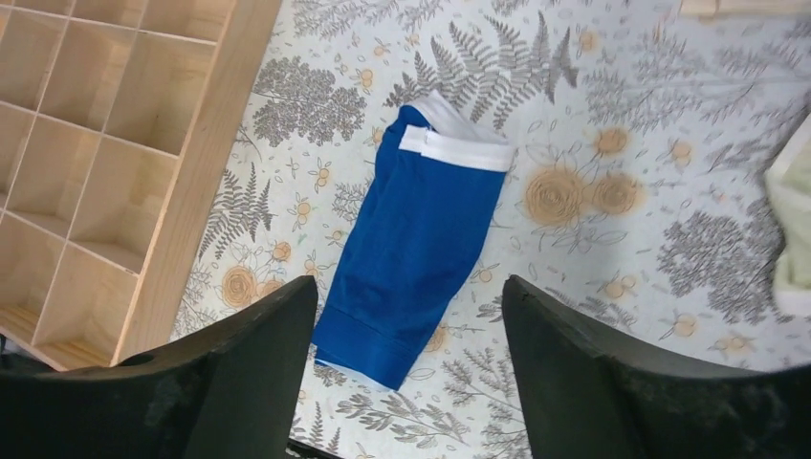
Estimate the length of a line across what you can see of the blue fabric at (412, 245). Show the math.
True span ≈ 16.1 cm
Opposite edges: (367, 376), (442, 163)
Span in the image = √((442 − 367)² + (376 − 163)²) = 226 px
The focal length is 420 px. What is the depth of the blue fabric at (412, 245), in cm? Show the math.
Depth = focal length × true span ÷ span in the image = 420 × 16.1 ÷ 226 = 29.9 cm
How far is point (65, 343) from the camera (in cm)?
41.6
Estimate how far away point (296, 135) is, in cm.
38.5
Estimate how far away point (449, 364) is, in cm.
31.5
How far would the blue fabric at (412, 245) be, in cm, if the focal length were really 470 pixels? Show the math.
Depth = focal length × true span ÷ span in the image = 470 × 16.1 ÷ 226 = 33.5 cm
